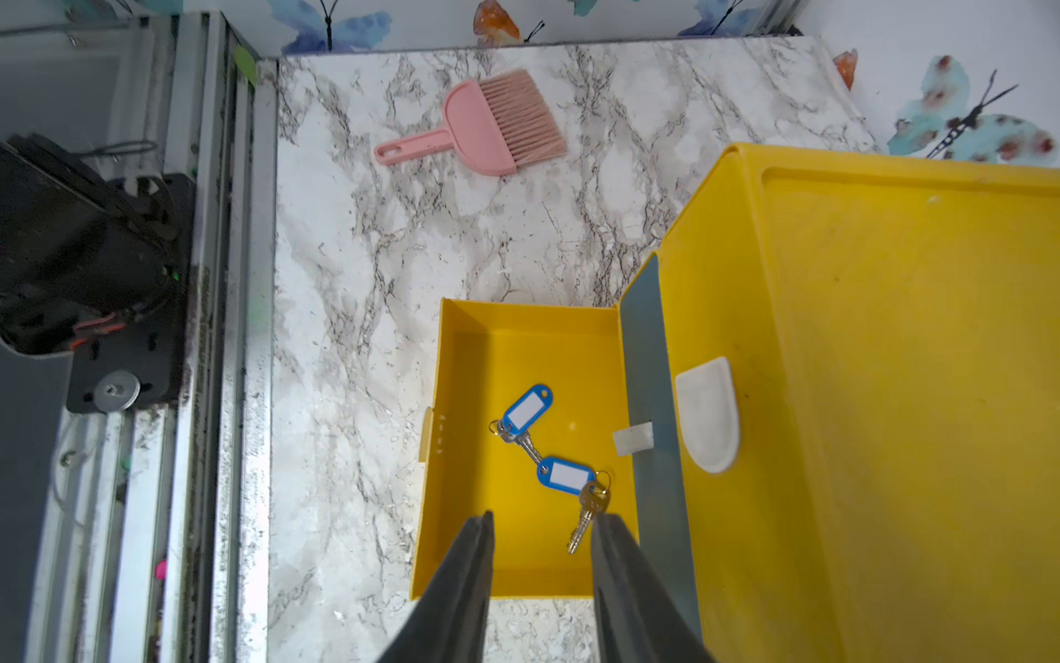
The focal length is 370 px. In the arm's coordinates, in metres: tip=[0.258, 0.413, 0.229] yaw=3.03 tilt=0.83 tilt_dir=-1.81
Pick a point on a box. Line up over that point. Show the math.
Box: pixel (867, 277)
Where the gripper would land: (497, 498)
Gap right in the picture ≈ 0.111 m
Gap up in the picture ≈ 0.075 m
Picture right, in the arm's axes = (cos(yaw), sin(yaw)) = (cos(3.03), sin(3.03)) = (-0.994, 0.111)
Picture up, in the arm's axes = (-sin(yaw), cos(yaw)) = (-0.111, -0.994)
Move = gap right × picture right + gap up × picture up = 0.111 × (-0.994, 0.111) + 0.075 × (-0.111, -0.994) = (-0.119, -0.062) m
Target = tip + move = (0.258, 0.413) + (-0.119, -0.062) = (0.139, 0.351) m
Length of the move = √((-0.119)² + (-0.062)²) = 0.134 m
Lined up before the move (within 0.02 m)? 0.134 ≥ 0.02, so no
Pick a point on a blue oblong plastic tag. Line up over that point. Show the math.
Blue oblong plastic tag: pixel (524, 412)
Where the gripper would land: (497, 498)
Gap right in the picture ≈ 0.020 m
Gap up in the picture ≈ 0.063 m
Picture right, in the arm's axes = (cos(yaw), sin(yaw)) = (cos(3.03), sin(3.03)) = (-0.994, 0.111)
Picture up, in the arm's axes = (-sin(yaw), cos(yaw)) = (-0.111, -0.994)
Move = gap right × picture right + gap up × picture up = 0.020 × (-0.994, 0.111) + 0.063 × (-0.111, -0.994) = (-0.027, -0.060) m
Target = tip + move = (0.258, 0.413) + (-0.027, -0.060) = (0.231, 0.353) m
Length of the move = √((-0.027)² + (-0.060)²) = 0.066 m
Lined up before the move (within 0.02 m)? 0.066 ≥ 0.02, so no
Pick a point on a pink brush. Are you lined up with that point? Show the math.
Pink brush: pixel (502, 132)
Where the gripper would land: (497, 498)
Gap right in the picture ≈ -0.010 m
Gap up in the picture ≈ 0.339 m
Picture right, in the arm's axes = (cos(yaw), sin(yaw)) = (cos(3.03), sin(3.03)) = (-0.994, 0.111)
Picture up, in the arm's axes = (-sin(yaw), cos(yaw)) = (-0.111, -0.994)
Move = gap right × picture right + gap up × picture up = -0.010 × (-0.994, 0.111) + 0.339 × (-0.111, -0.994) = (-0.028, -0.338) m
Target = tip + move = (0.258, 0.413) + (-0.028, -0.338) = (0.230, 0.075) m
Length of the move = √((-0.028)² + (-0.338)²) = 0.339 m
Lined up (within 0.02 m)? 0.339 ≥ 0.02, so no
